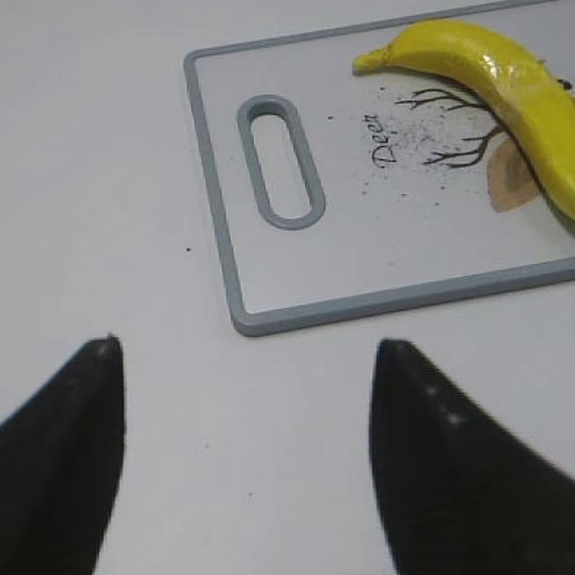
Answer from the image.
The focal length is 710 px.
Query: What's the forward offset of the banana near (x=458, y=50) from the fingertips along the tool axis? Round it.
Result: 36 centimetres
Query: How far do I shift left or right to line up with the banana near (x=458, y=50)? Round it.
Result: Right: 14 centimetres
